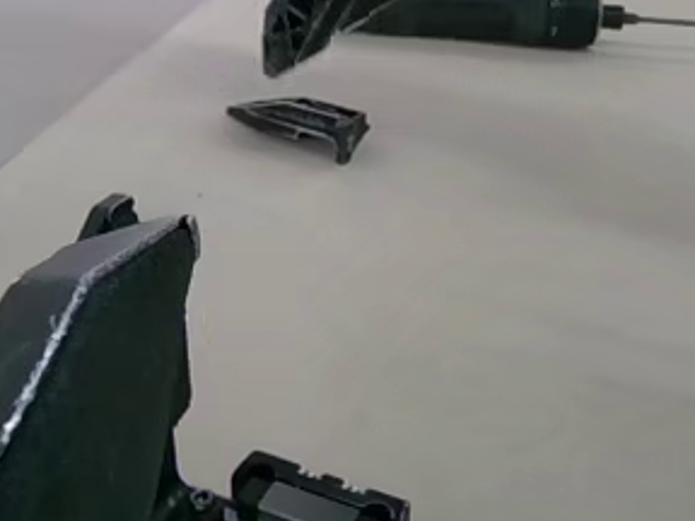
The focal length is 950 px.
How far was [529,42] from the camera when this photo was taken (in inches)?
22.31

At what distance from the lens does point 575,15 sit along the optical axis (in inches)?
21.71

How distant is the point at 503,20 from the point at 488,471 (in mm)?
345

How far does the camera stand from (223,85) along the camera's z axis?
1.685 feet

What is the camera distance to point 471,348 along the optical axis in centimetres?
33.5

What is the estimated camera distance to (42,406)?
6.9 cm

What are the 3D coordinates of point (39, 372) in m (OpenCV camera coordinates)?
(-0.021, 0.008, 0.070)

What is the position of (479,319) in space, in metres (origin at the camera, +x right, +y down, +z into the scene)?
(0.048, 0.021, 0.347)

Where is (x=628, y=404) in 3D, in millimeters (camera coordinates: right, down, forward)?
(93, 47, 311)

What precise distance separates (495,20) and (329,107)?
16.4 cm

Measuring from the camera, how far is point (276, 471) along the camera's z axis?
19.9 centimetres

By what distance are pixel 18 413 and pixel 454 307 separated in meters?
0.292

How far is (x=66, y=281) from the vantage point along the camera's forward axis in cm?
8.0

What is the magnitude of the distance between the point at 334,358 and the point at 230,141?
16.5 centimetres

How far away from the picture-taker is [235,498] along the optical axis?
195 mm

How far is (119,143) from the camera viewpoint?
1.501 feet
